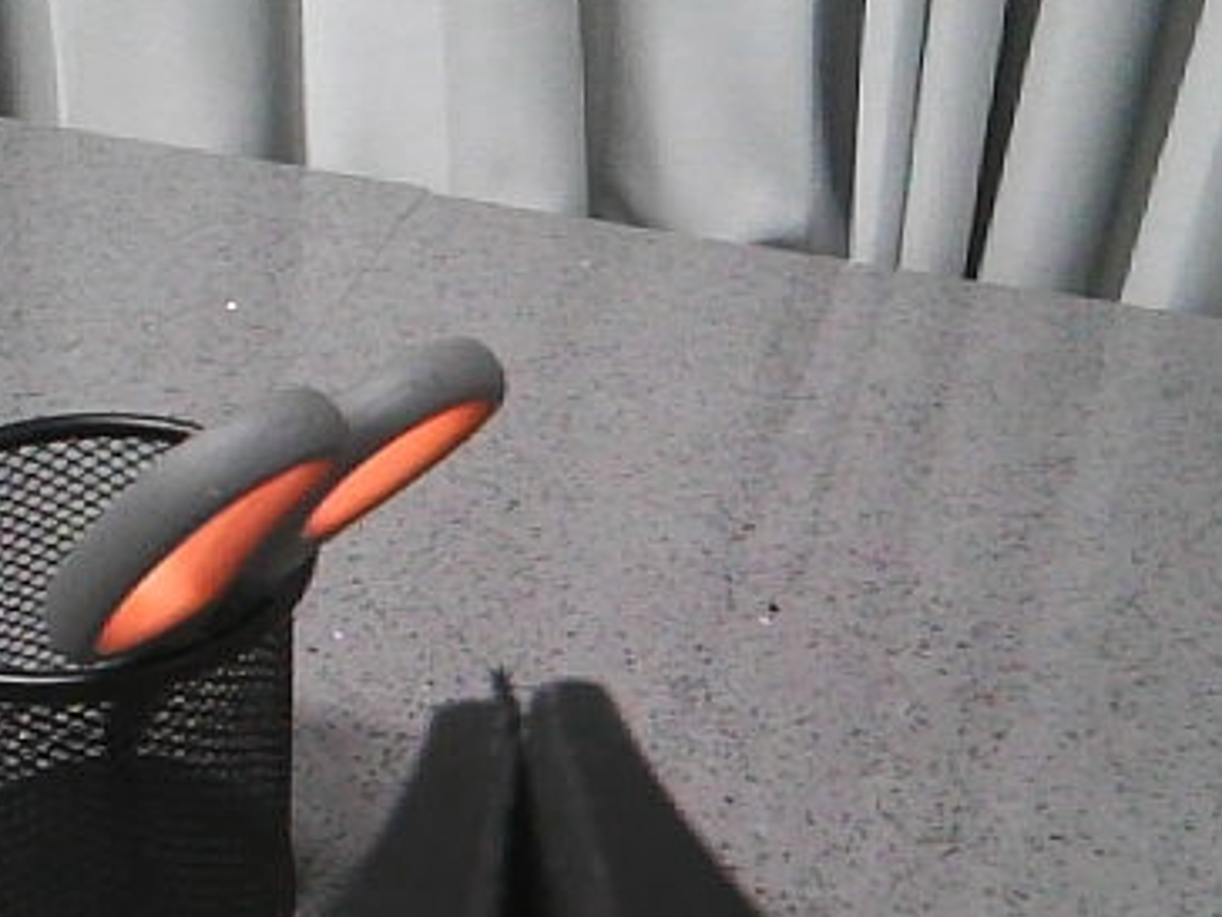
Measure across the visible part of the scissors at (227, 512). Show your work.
True size ≈ 8.1 cm
Edge pixels: (50, 631), (480, 344)
Apparent size = √((480 − 50)² + (631 − 344)²) = 517 px
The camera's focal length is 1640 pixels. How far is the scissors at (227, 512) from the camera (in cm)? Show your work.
Distance from the camera = focal length × true size ÷ apparent size = 1640 × 8.1 ÷ 517 = 25.7 cm
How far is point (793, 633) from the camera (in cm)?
46.6
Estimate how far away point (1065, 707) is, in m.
0.445
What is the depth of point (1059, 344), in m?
0.636
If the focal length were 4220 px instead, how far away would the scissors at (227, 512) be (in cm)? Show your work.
Distance from the camera = focal length × true size ÷ apparent size = 4220 × 8.1 ÷ 517 = 66.1 cm
